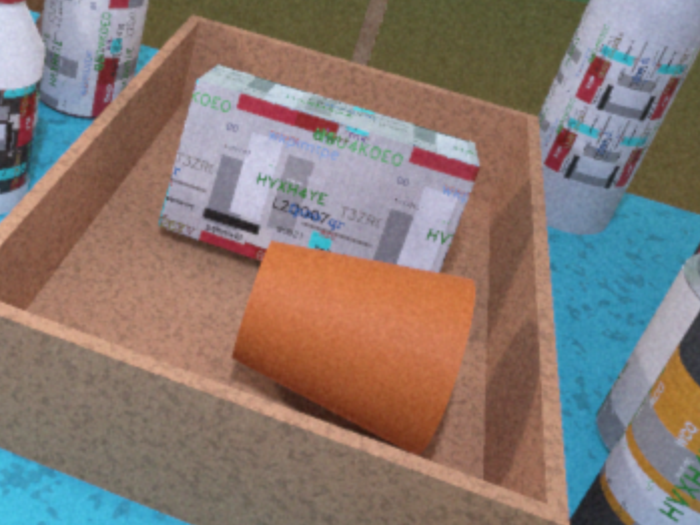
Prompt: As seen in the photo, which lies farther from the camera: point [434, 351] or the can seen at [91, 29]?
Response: the can seen at [91, 29]

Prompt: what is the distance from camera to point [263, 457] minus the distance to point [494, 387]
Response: -14.3 cm

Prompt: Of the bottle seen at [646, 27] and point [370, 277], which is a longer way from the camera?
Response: the bottle seen at [646, 27]

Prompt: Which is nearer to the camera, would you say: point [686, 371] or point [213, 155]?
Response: point [686, 371]

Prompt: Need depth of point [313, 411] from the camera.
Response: 48.8 cm

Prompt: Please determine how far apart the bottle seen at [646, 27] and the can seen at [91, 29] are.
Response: 36.5 cm

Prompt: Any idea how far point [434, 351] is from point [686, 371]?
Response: 9.7 cm

